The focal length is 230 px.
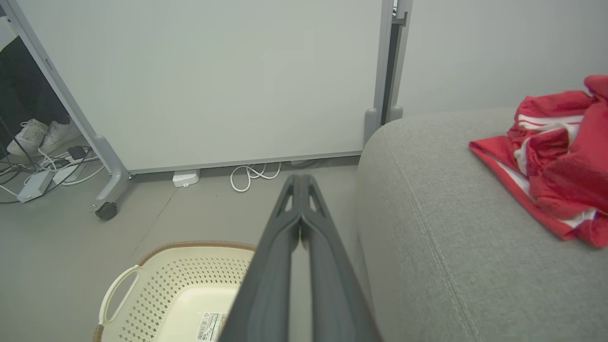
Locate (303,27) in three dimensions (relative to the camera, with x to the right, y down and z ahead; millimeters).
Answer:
(2, -374, 601)

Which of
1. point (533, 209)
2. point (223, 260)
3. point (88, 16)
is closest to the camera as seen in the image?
point (533, 209)

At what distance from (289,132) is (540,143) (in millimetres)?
640

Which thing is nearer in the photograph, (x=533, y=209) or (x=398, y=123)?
(x=533, y=209)

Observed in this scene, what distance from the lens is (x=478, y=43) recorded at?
0.614 m

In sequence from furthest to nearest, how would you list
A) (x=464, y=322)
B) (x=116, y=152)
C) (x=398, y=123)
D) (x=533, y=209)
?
(x=116, y=152) → (x=398, y=123) → (x=533, y=209) → (x=464, y=322)

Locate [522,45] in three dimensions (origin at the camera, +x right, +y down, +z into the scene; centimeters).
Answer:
(61.2, -34.6, 60.7)

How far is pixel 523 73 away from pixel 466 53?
0.202m

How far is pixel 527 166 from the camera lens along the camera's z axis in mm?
244

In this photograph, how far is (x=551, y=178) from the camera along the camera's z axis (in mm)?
213

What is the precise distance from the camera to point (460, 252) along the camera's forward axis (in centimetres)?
22.2

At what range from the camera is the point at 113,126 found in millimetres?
776

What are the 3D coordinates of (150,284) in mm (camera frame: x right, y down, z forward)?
(-329, 249, 487)

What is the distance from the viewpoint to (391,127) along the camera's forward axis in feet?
1.471

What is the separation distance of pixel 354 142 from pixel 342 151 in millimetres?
52

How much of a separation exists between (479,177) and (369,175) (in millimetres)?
171

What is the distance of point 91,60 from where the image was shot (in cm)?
64.2

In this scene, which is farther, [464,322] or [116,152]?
[116,152]

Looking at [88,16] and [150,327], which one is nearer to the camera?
[150,327]

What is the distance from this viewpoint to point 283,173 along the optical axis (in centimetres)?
90.7

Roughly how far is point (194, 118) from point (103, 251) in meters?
0.500

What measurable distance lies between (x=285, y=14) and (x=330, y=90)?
234 millimetres

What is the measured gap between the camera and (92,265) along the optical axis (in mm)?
652
